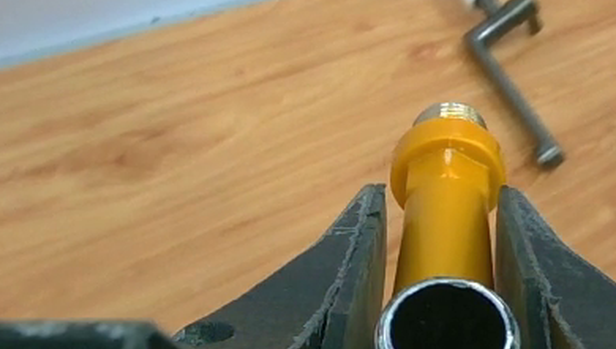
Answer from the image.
Question: Could you figure out which of point 561,163 and point 207,21 is farther away?
A. point 561,163
B. point 207,21
Answer: B

Question: For this image, determine the depth of point 327,101.
A. 132 cm
B. 93 cm
C. 65 cm
D. 188 cm
Answer: C

Question: From the camera, how far is point 179,111?
A. 114 cm
B. 64 cm
Answer: B

